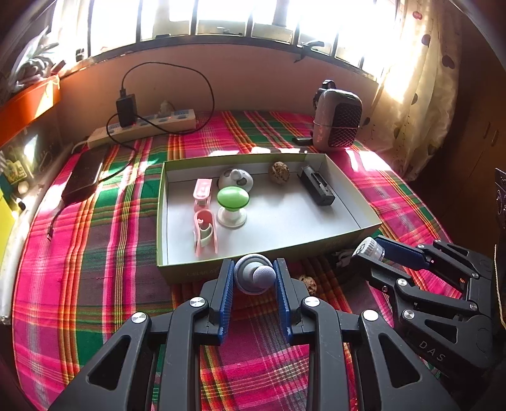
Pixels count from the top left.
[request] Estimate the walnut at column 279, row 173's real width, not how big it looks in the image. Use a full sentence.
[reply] The walnut at column 279, row 173 has a width of 1.1 inches.
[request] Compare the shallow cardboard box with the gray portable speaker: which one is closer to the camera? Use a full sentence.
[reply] Between the shallow cardboard box and the gray portable speaker, the one that comes first in depth is the shallow cardboard box.
